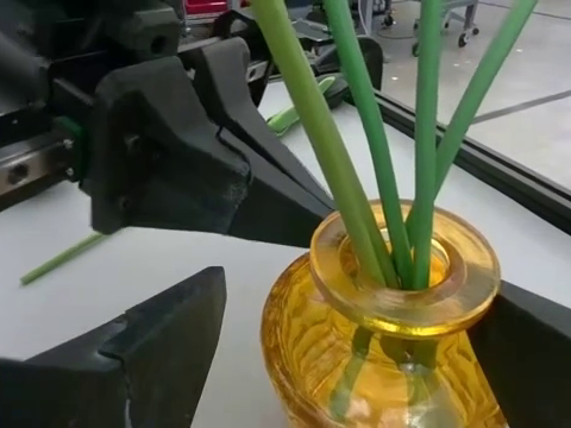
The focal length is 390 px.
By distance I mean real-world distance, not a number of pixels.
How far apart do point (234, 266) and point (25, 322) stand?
0.368ft

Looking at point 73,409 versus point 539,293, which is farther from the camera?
point 539,293

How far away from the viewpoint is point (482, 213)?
25.5cm

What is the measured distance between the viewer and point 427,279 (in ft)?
0.301

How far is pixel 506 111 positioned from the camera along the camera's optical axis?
93.86 inches

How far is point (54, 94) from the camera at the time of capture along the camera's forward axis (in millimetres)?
115

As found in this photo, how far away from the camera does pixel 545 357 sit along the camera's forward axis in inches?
2.75

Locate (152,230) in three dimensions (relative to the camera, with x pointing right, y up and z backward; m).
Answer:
(-0.089, -0.011, -0.264)

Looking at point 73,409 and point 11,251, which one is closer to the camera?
point 73,409

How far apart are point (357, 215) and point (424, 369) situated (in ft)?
0.135

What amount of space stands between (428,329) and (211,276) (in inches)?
2.06

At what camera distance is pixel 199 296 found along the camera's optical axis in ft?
0.281

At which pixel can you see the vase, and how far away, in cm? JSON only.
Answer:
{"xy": [395, 321], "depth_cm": 8.3}

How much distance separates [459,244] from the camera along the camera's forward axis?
0.096 metres

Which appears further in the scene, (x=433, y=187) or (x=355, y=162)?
(x=355, y=162)

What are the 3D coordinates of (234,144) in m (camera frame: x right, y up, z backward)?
(-0.017, 0.023, -0.130)

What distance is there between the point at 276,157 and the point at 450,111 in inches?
101.62

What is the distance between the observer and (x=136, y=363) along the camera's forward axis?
0.204ft
